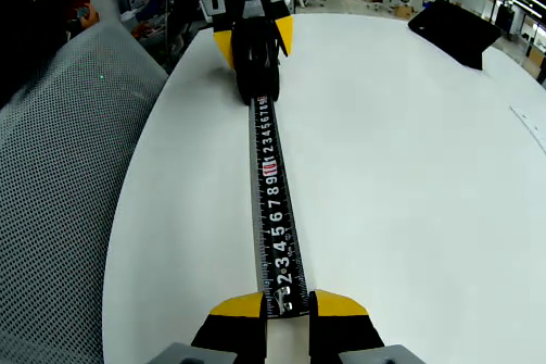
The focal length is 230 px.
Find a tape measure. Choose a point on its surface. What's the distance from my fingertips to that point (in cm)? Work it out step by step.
Where the fingertips would meet: pixel (296, 283), depth ≈ 12.5 cm
Tape measure: pixel (284, 289), depth ≈ 11.6 cm
Forward = object depth - fingertip depth = 11.6 - 12.5 = -0.9 cm
Right of the fingertips ≈ -0.7 cm
Down from the fingertips ≈ -0.1 cm
Distance = √(forward² + right² + down²) = √((-0.9)² + (-0.7)² + (-0.1)²) = 1.1 cm
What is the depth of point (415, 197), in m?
0.159
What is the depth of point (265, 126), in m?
0.203
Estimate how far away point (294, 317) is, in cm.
11.6
